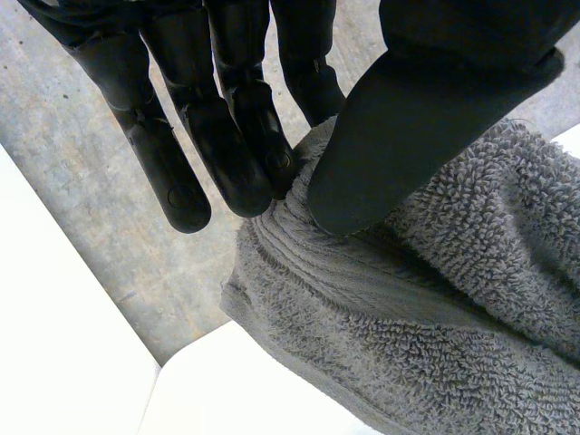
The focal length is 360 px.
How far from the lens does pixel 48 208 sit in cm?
58.5

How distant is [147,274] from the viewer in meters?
0.630

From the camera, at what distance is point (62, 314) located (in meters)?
0.484

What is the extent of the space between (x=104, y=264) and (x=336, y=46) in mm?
550

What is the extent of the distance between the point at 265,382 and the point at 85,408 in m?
0.218

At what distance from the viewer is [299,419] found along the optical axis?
1.174ft

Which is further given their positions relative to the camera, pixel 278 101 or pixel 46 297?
pixel 278 101

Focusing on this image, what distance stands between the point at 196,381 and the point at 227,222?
26.2cm

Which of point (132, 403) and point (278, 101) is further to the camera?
point (278, 101)

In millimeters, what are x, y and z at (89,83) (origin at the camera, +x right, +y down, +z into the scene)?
(-321, -218, 561)

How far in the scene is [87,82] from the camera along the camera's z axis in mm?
560

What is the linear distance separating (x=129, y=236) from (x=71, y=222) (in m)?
0.095

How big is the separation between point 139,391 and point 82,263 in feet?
0.753

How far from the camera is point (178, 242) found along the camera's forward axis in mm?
628

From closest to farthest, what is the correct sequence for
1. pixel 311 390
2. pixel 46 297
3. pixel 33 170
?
pixel 311 390
pixel 46 297
pixel 33 170

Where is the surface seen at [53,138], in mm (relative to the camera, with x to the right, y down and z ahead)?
(-383, -133, 567)

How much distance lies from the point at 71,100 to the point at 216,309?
0.427 meters

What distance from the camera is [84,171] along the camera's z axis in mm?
583

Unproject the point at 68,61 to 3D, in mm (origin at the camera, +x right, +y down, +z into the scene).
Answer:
(-348, -249, 551)

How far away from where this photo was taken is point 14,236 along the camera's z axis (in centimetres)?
48.1

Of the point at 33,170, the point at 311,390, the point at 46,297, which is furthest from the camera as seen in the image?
the point at 33,170

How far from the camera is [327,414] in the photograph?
34.5cm

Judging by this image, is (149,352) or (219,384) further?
(149,352)
